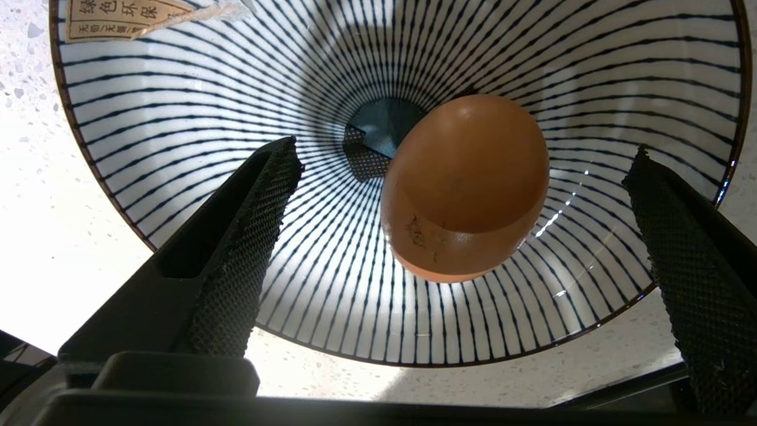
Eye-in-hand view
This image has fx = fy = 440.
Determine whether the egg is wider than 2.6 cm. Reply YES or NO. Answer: YES.
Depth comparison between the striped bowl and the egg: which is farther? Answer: That's the striped bowl.
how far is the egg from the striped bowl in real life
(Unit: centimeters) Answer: 9.3 cm or so.
